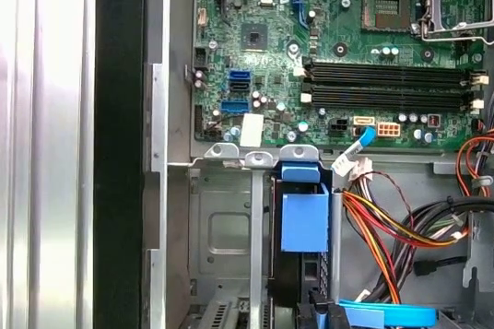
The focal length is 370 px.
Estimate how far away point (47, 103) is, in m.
0.312
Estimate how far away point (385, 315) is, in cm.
20.2
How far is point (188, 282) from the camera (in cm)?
30.3
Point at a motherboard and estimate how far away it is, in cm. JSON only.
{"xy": [310, 43], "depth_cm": 30.6}
